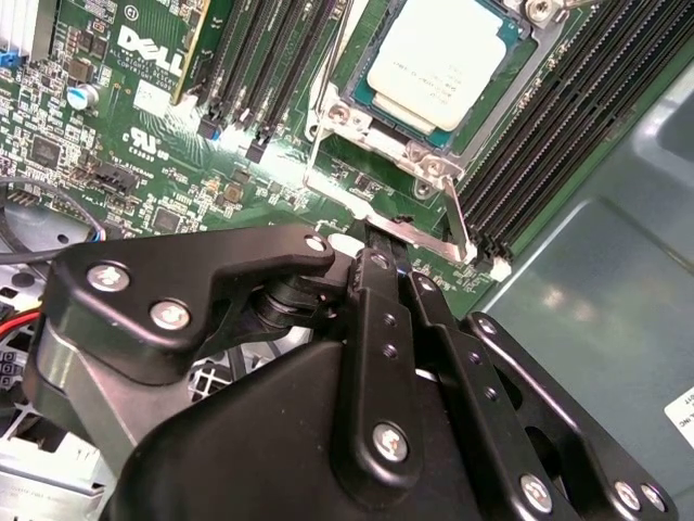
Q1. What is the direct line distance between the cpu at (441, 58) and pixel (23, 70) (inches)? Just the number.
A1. 6.6

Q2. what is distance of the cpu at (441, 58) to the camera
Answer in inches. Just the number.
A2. 6.4

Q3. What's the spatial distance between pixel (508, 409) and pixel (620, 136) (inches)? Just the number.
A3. 6.2

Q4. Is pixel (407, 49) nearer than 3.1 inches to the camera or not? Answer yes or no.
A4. no

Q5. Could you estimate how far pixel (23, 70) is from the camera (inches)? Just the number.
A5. 6.8

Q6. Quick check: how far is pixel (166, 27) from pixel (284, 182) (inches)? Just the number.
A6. 3.0

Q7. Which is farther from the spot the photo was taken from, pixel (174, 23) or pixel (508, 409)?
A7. pixel (174, 23)

